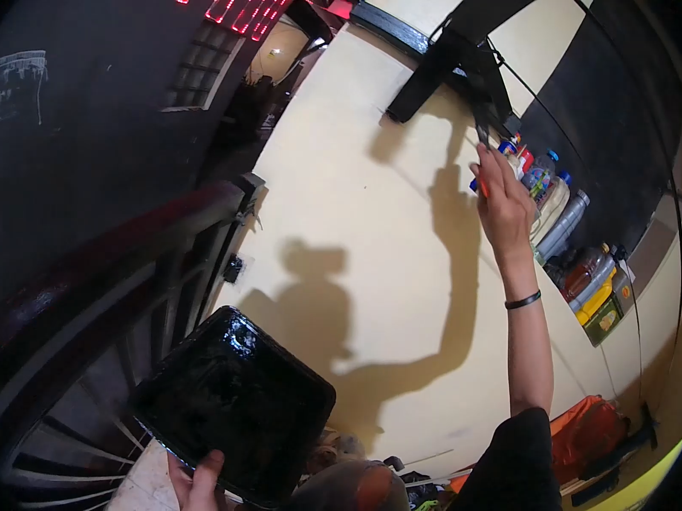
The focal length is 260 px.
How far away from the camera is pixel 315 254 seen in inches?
21.44

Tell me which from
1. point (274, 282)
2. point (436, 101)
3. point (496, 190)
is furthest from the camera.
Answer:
point (274, 282)

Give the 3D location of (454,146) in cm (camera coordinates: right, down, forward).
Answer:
(19.7, -18.6, 39.2)

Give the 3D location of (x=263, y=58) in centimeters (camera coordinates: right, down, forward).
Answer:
(-200.7, -525.0, 527.3)

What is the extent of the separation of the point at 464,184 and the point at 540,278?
0.904 ft

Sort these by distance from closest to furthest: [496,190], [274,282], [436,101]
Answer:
[496,190]
[436,101]
[274,282]

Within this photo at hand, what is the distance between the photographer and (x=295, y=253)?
55.1 centimetres

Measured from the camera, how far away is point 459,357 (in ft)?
1.958

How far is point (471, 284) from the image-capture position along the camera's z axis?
508 mm

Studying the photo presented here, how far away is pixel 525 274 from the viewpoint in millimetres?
298

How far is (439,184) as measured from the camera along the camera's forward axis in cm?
42.7

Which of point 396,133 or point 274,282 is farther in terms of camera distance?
point 274,282

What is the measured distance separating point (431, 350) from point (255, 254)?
1.595 ft

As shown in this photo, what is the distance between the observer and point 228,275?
594 millimetres

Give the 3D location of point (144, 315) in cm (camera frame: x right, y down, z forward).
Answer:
(-27.9, 8.7, 28.8)

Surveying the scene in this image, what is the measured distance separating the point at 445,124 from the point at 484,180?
165mm

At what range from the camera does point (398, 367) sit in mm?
647

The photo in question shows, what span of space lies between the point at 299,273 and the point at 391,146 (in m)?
0.327

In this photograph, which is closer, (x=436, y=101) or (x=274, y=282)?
(x=436, y=101)

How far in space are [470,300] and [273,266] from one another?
446 mm

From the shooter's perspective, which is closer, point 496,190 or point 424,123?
point 496,190

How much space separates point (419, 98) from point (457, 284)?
378 millimetres

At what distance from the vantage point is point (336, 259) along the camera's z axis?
1.775 ft
